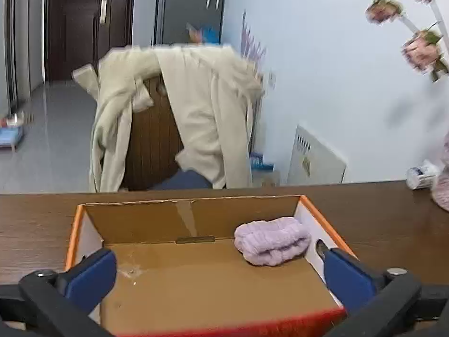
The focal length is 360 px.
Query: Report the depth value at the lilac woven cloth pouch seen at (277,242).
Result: I'd say 47.1 centimetres.
